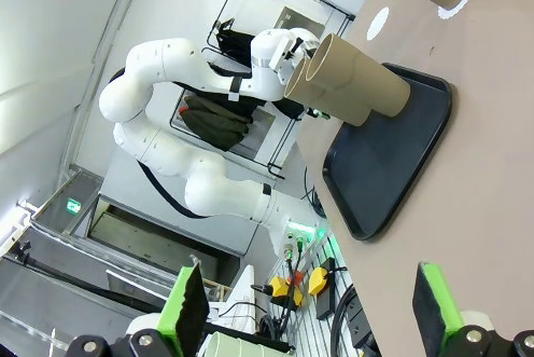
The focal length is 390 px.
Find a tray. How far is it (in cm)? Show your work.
Location: (376, 160)
Opposite edges: (341, 212), (427, 74)
Span in the image = √((427 − 341)² + (212 − 74)²) = 163 px
Physical span ≈ 26.5 cm
Distance = focal length × physical span ÷ span in the image = 390 × 26.5 ÷ 163 = 63.4 cm
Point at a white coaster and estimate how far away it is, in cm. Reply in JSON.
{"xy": [443, 12], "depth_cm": 61.4}
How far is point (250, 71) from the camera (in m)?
4.160
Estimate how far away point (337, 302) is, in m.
0.846
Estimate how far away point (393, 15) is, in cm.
83.8
